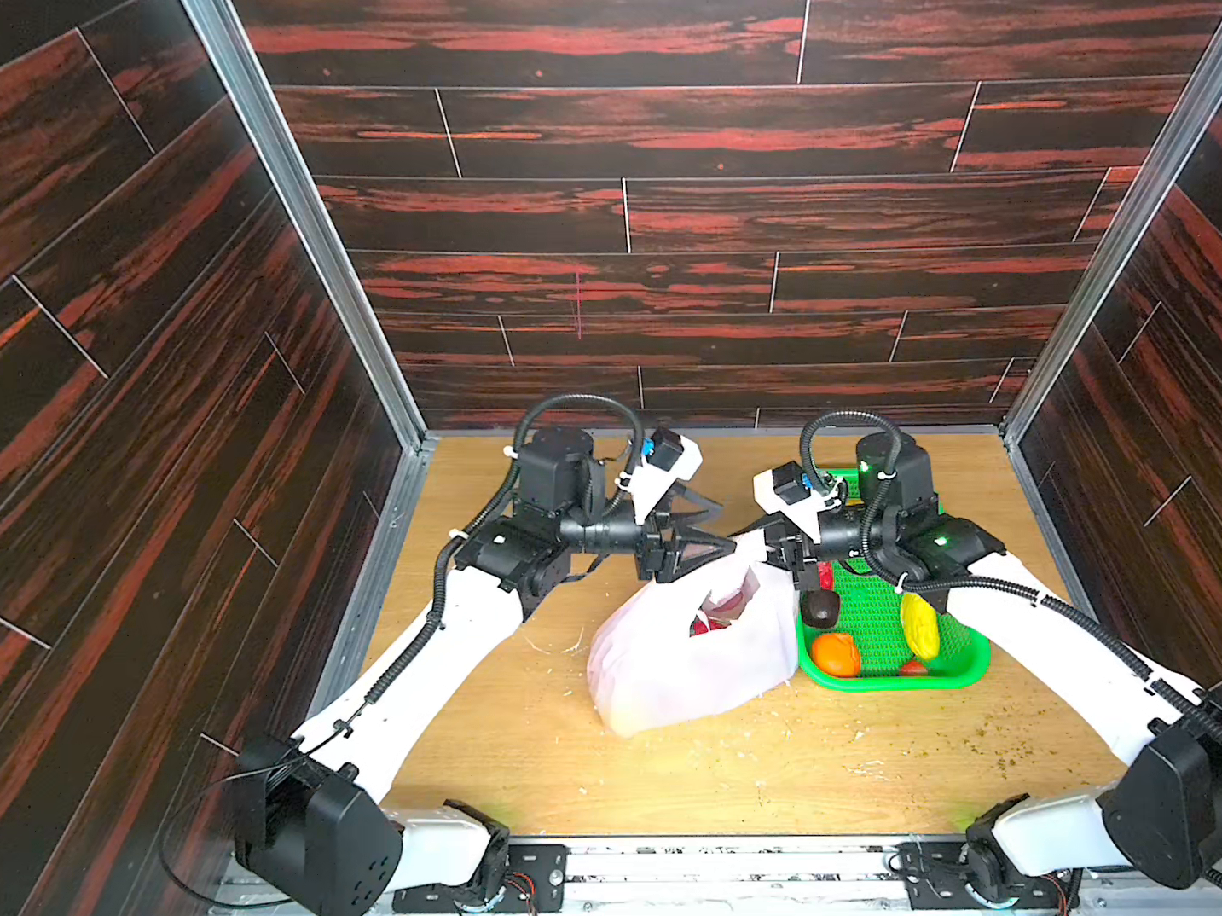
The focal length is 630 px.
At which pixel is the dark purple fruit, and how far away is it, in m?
(819, 609), 0.925 m
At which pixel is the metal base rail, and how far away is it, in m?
(618, 896), 0.740 m
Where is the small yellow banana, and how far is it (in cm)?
(923, 637), 89.7 cm
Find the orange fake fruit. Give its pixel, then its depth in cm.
(836, 654), 86.7 cm
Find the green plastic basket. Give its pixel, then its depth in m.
(883, 637), 0.940 m
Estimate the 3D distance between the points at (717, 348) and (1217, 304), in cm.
67.8
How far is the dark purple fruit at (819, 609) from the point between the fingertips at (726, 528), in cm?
32.5
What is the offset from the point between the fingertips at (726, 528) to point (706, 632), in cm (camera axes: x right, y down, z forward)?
-2.2, 11.4, 1.1
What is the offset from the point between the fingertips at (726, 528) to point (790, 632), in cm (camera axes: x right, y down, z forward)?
8.2, 12.9, 7.7
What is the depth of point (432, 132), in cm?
81.5
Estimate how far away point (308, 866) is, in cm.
40.5
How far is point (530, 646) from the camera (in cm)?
94.6
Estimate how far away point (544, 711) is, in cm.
88.4
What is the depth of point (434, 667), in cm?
46.7
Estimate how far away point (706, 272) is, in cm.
97.4
